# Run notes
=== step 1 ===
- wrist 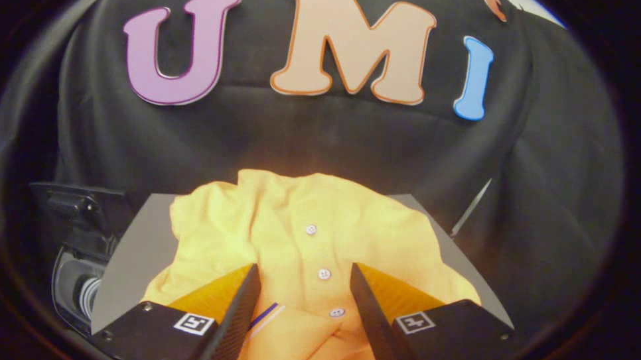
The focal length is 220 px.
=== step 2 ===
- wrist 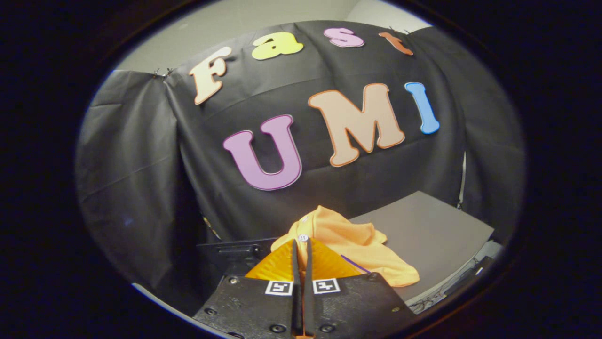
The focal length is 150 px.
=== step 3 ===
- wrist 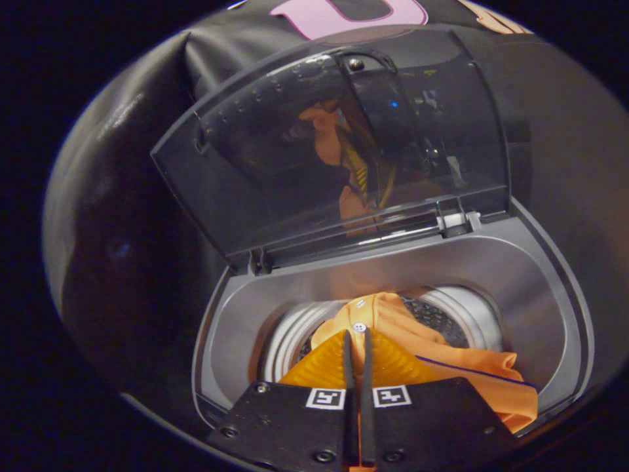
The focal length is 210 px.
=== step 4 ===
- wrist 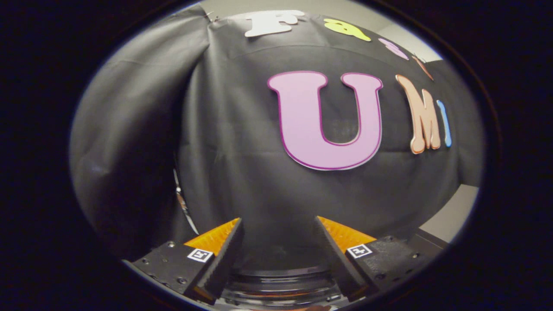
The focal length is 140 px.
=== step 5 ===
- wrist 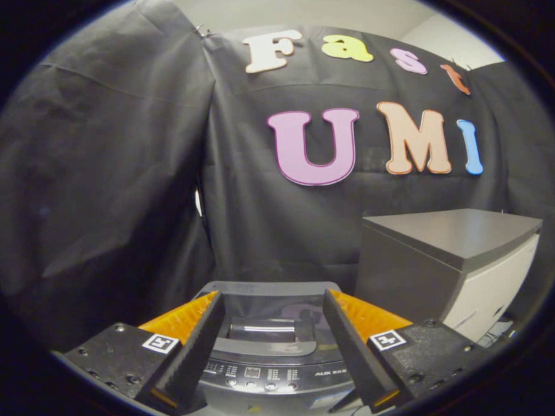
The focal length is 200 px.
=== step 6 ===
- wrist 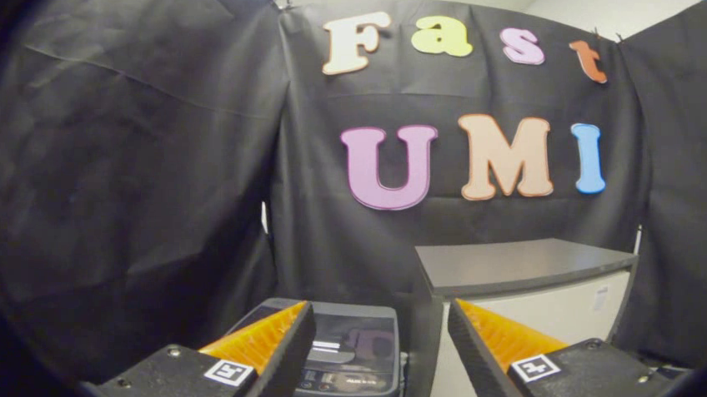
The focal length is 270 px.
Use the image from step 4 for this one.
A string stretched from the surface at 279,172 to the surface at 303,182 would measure 0.061 meters.
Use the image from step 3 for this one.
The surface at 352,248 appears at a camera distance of 0.234 meters.
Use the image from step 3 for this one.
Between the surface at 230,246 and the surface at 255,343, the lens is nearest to the surface at 255,343.
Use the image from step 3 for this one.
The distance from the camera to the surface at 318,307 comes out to 0.282 meters.
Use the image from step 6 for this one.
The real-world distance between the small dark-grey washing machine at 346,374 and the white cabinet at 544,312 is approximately 0.328 meters.
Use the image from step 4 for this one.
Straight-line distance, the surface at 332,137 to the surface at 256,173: 0.197 meters.
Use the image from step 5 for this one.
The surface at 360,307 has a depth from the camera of 0.105 meters.
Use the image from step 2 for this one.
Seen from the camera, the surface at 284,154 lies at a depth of 0.533 meters.
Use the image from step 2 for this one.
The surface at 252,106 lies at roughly 0.485 meters from the camera.
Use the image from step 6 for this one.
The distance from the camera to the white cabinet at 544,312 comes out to 0.260 meters.
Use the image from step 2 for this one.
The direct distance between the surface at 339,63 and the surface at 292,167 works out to 0.525 meters.
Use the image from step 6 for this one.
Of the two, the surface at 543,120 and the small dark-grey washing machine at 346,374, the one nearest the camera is the small dark-grey washing machine at 346,374.
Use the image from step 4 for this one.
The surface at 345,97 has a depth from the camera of 0.292 meters.
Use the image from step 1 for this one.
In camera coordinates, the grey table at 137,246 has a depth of 0.214 meters.
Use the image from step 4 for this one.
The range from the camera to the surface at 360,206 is 0.319 meters.
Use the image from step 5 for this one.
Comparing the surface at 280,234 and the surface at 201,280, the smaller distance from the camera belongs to the surface at 201,280.
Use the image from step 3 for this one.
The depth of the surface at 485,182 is 0.149 meters.
